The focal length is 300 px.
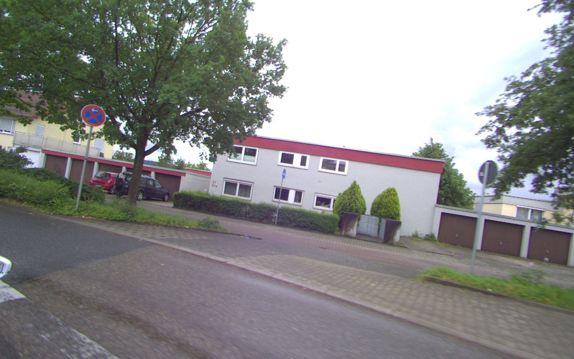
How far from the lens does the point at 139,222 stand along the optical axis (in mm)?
9199

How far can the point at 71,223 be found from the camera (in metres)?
7.21

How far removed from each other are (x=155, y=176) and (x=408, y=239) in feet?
65.1

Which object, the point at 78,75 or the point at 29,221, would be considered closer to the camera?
the point at 29,221

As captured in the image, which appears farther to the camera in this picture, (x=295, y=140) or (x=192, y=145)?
(x=295, y=140)

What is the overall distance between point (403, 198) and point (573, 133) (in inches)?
527

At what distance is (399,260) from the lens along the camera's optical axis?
12.0 metres

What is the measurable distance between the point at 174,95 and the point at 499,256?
20.0 metres

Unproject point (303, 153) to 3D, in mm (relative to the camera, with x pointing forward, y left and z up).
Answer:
(22132, -1119, 2492)

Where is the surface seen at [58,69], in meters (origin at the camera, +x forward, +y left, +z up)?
(9.93, 7.75, 3.81)

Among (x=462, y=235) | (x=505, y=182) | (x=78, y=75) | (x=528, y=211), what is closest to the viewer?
(x=505, y=182)

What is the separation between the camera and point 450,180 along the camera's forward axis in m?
26.9

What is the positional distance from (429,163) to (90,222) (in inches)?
784

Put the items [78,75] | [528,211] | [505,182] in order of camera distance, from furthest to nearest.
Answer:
1. [528,211]
2. [78,75]
3. [505,182]

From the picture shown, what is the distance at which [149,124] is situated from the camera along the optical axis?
9.93 m

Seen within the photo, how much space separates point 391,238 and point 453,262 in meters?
3.22

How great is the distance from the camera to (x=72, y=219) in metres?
7.72

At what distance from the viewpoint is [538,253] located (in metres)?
19.1

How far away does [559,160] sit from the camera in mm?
8175

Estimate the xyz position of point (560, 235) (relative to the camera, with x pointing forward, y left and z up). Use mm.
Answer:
(18957, -17515, -2990)

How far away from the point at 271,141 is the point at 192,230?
44.0 ft

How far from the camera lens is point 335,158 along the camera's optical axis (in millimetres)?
21721

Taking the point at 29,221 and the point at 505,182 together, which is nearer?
the point at 29,221
